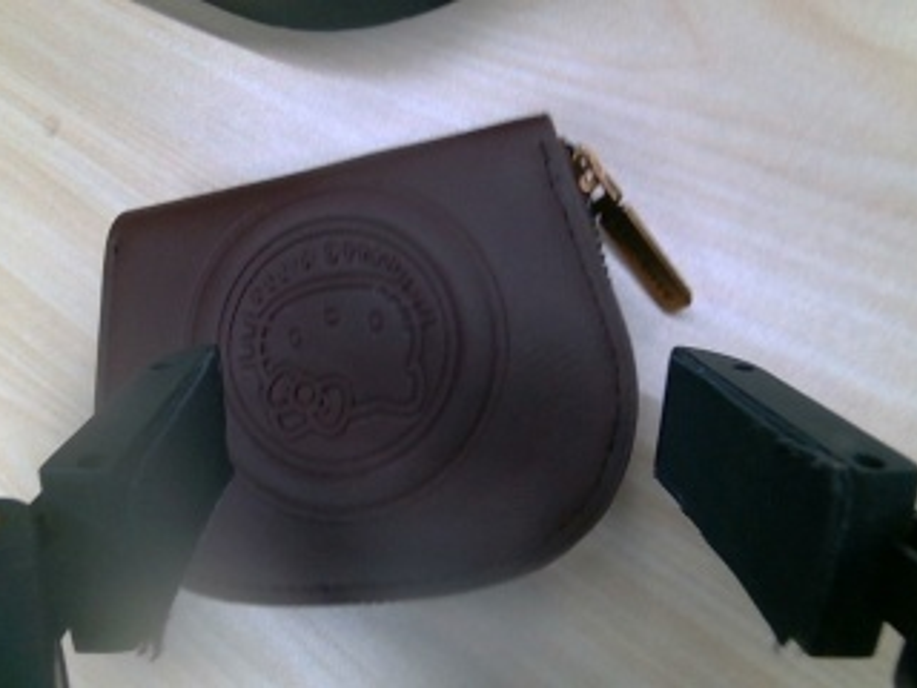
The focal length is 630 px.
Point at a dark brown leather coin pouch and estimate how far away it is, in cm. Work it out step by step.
Pixel: (388, 279)
Edge pixels: (317, 171), (416, 595)
Size in pixels = √((416 - 317)² + (595 - 171)²) = 435 px
Physical size ≈ 8.3 cm
Distance = focal length × physical size / size in pixels = 630 × 8.3 / 435 = 12.0 cm
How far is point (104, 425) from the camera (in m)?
0.07
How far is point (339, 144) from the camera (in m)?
0.15
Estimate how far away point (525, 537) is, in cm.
10.8
